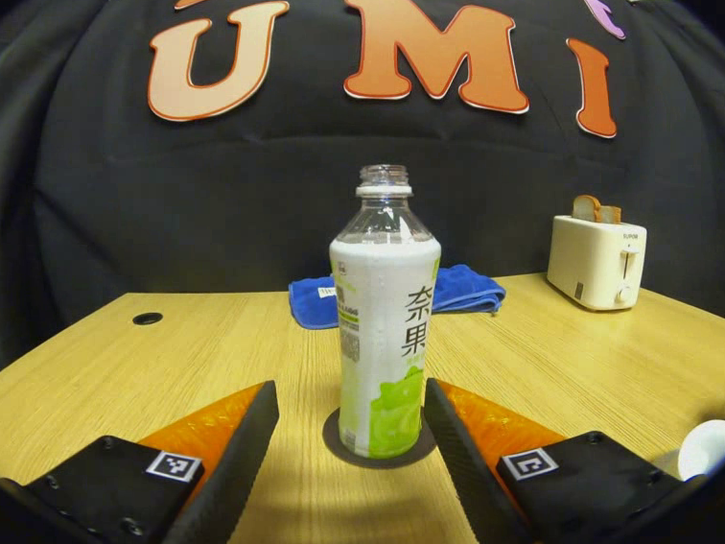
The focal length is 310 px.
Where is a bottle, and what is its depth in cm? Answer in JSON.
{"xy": [384, 248], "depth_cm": 14.7}
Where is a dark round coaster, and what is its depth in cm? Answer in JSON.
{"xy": [422, 447], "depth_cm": 19.4}
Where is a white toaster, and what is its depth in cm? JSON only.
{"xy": [597, 253], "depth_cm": 39.6}
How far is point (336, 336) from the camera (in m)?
0.416
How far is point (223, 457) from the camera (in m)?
0.077
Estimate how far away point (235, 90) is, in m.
0.465
